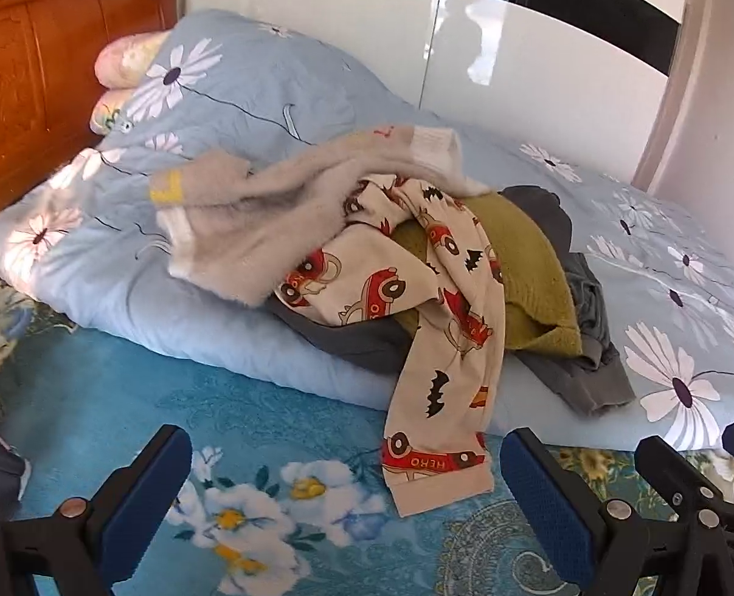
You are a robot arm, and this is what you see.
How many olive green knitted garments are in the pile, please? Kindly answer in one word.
One
Guess how far the teal floral sheet seen at (276, 590) is from the lens. (in millimetres)
230 millimetres.
depth of the olive knit seen at (531, 280)
(in millimetres)
381 millimetres.
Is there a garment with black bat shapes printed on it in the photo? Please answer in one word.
Yes
which is deeper the light blue daisy quilt seen at (239, 92) or the surface at (561, 211)
The light blue daisy quilt seen at (239, 92).
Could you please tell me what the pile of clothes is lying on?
The pile of clothes is lying on a light blue quilt with a daisy pattern.
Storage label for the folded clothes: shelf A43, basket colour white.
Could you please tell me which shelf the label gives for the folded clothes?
Shelf A43
